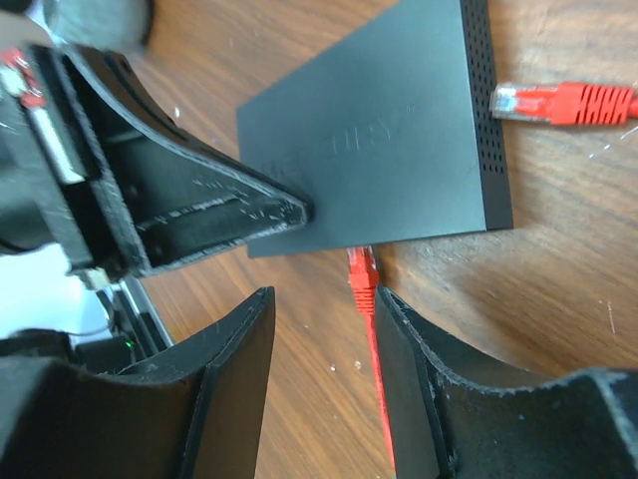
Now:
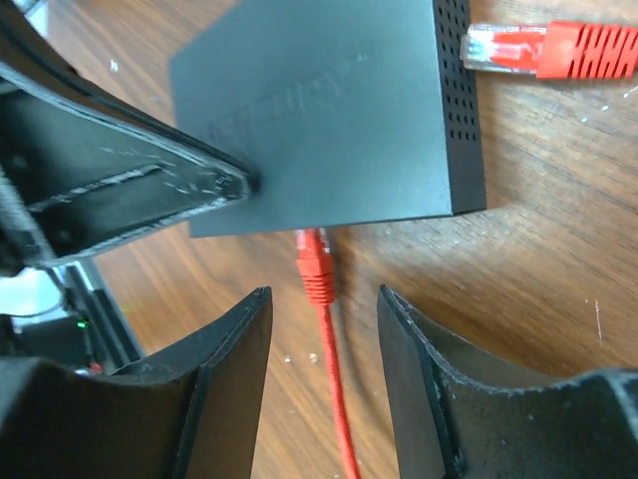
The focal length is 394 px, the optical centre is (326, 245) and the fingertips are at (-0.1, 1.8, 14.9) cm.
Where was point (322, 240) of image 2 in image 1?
[370, 257]
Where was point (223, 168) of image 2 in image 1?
[287, 198]
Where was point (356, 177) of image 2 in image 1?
[402, 202]
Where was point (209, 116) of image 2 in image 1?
[272, 155]
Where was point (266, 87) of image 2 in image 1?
[325, 131]
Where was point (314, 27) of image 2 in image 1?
[370, 85]
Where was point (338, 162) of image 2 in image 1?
[387, 191]
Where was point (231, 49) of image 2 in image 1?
[296, 101]
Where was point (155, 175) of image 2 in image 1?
[232, 203]
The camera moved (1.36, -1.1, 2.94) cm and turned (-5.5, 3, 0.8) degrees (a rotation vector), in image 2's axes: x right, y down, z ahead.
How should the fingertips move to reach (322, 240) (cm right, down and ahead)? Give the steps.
Match in image 1: (370, 257)
Lens distortion: small
Corrected for the turn = (370, 257) rotated by (5.5, -3, -0.8) degrees = (349, 219)
Disparity in x = 349 − 322 = 27 px
Pixels from centre = 349 − 326 = 23 px
Depth = (focal length × move right − pixels from centre × move ahead) ÷ disparity = (394 × 1.36 − 23 × 2.94) ÷ 27 = (535.84 − 67.62) ÷ 27 = 468.22 ÷ 27 = 17.3 cm
Right of the camera = (x − centre x) × depth ÷ focal length = (322 − 326) × 17.3 ÷ 394 = -0.2 cm
Down from the camera = (y − centre y) × depth ÷ focal length = (240 − 245) × 17.3 ÷ 394 = -0.2 cm
From the fingertips = (right, down, depth) − fingertips = (-0.2, -0.2, 17.3) − (-0.1, 1.8, 14.9) = (-0.1, -2.0, 2.4) cm
Between the fingers? no
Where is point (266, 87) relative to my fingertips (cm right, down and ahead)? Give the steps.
Match in image 1: (325, 131)
Lens distortion: small
Corrected for the turn = (325, 131) rotated by (5.5, -3, -0.8) degrees = (302, 89)
Disparity in x = 302 − 266 = 36 px
Pixels from centre = 302 − 326 = -24 px
Depth = (focal length × move right − pixels from centre × move ahead) ÷ disparity = (394 × 1.36 − (-24) × 2.94) ÷ 36 = (535.84 − (-70.56)) ÷ 36 = 606.4 ÷ 36 = 16.8 cm
Right of the camera = (x − centre x) × depth ÷ focal length = (266 − 326) × 16.8 ÷ 394 = -2.6 cm
Down from the camera = (y − centre y) × depth ÷ focal length = (87 − 245) × 16.8 ÷ 394 = -6.7 cm
From the fingertips = (right, down, depth) − fingertips = (-2.6, -6.7, 16.8) − (-0.1, 1.8, 14.9) = (-2.5, -8.5, 1.9) cm
Between the fingers? no
